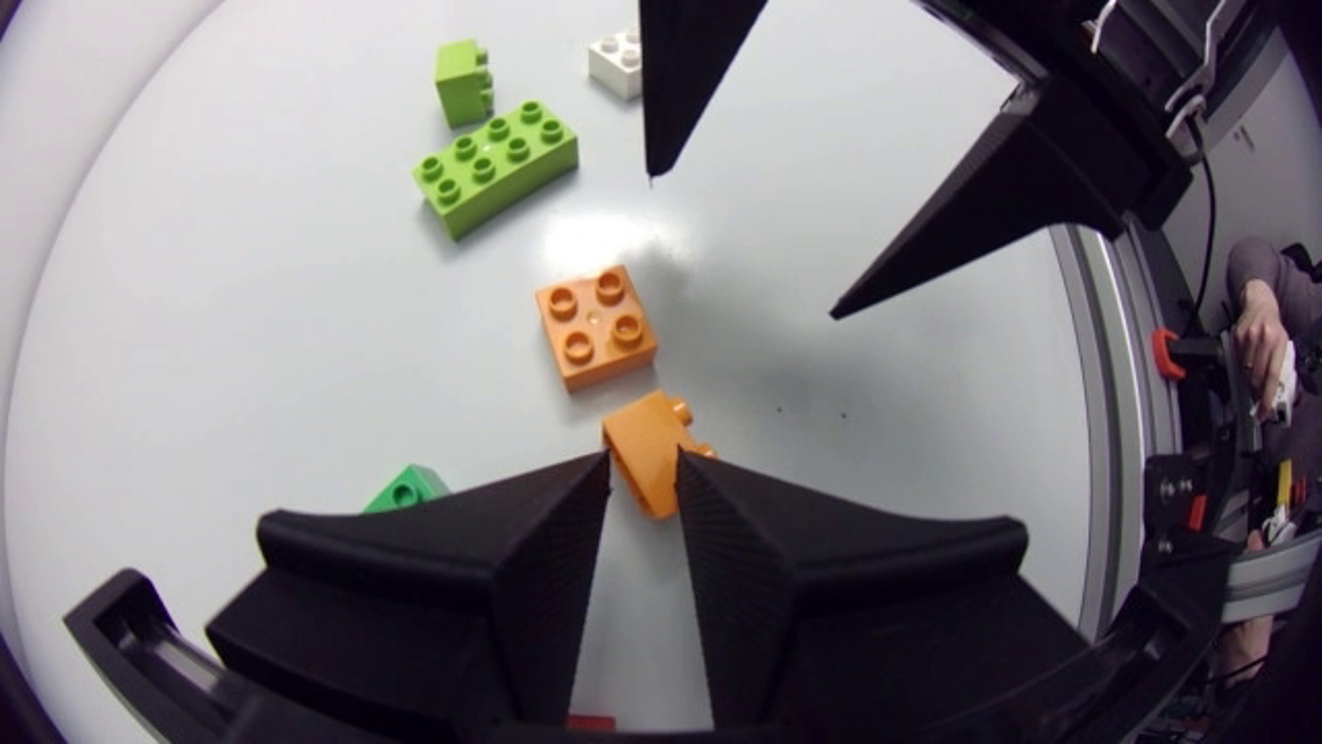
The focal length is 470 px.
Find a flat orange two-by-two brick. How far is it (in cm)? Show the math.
Pixel: (595, 327)
Edges: (547, 343), (643, 311)
Apparent span = √((643 - 547)² + (343 - 311)²) = 101 px
True span ≈ 3.1 cm
Depth = focal length × true span / apparent span = 470 × 3.1 / 101 = 14.4 cm
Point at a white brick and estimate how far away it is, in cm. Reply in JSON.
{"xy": [616, 60], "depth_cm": 19.6}
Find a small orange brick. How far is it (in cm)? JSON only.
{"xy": [651, 447], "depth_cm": 13.0}
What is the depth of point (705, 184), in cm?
19.3
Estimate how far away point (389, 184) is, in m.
0.18
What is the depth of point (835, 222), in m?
0.19
